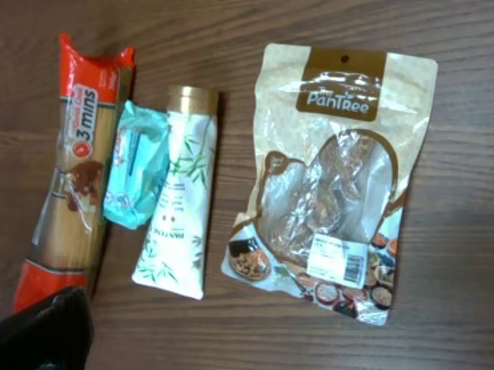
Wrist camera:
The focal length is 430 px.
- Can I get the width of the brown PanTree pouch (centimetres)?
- 13.8 cm
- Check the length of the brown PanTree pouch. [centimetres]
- 22.2 cm
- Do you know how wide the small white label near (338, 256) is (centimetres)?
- 4.8 cm
